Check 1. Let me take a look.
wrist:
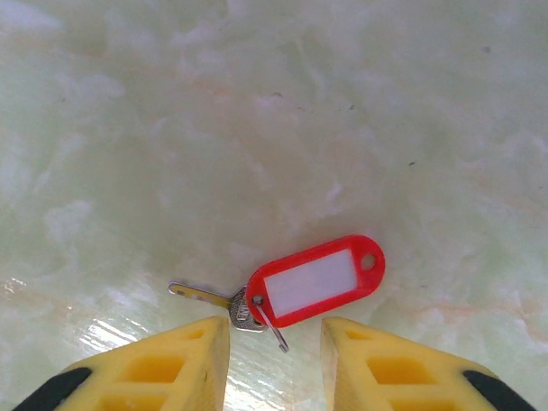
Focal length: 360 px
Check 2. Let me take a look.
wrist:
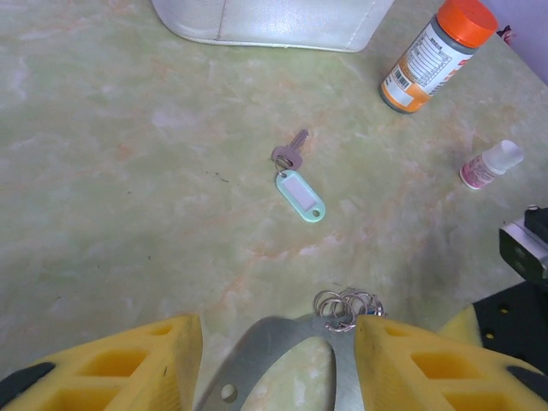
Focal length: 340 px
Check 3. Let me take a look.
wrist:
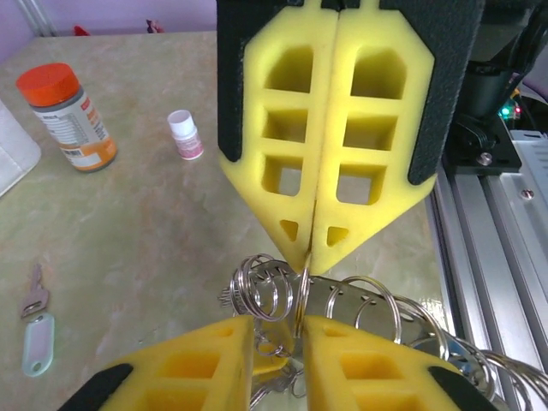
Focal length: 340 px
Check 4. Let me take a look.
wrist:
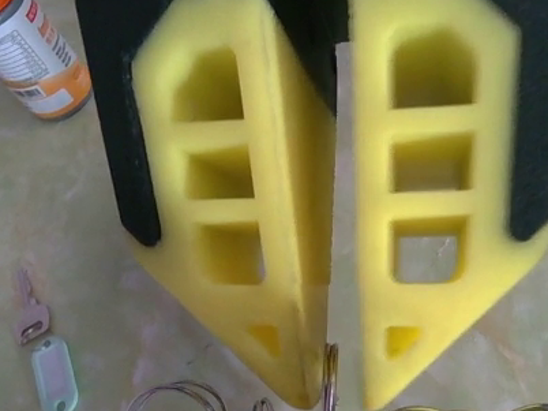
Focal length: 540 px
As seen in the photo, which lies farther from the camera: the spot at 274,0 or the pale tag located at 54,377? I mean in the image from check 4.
pale tag located at 54,377

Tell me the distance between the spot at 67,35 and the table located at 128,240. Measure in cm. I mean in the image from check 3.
66.4

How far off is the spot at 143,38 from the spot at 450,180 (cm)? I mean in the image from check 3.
60.1

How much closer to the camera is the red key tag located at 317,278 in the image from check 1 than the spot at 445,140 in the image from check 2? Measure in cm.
25.7

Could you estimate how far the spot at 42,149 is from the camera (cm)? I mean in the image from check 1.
10.5

